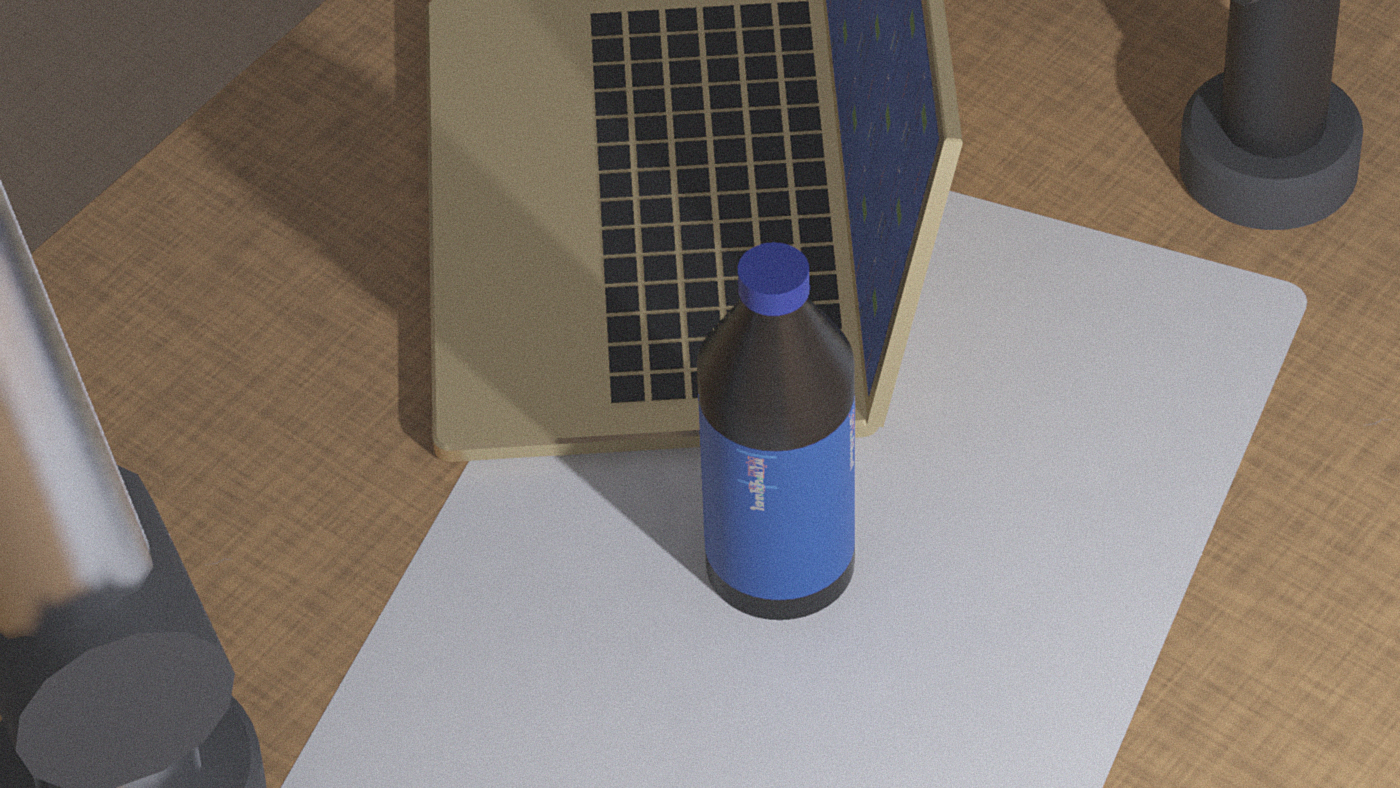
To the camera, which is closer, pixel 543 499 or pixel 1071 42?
pixel 543 499

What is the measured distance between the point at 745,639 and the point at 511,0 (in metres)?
0.423

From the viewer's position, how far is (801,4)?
2185 millimetres

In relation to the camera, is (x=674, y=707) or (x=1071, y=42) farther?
(x=1071, y=42)

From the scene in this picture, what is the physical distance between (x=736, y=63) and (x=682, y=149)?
65mm

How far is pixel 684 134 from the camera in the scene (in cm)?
212.6

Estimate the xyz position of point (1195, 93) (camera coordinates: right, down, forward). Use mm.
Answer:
(242, -147, 2107)

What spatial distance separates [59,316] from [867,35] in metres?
0.411

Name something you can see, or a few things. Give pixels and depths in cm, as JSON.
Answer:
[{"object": "bottle", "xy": [777, 444], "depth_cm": 184.8}]

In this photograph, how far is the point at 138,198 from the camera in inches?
83.70

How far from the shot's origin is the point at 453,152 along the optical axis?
6.967 ft

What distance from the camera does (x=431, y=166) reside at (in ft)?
6.948

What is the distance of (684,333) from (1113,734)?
29.9cm

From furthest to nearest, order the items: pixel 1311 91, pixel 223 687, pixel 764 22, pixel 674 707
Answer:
1. pixel 764 22
2. pixel 1311 91
3. pixel 674 707
4. pixel 223 687

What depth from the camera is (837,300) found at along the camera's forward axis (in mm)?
2051

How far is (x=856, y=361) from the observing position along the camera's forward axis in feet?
6.642

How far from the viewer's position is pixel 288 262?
2094mm

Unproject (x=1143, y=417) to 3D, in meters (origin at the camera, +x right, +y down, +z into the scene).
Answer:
(0.207, 0.011, 2.012)
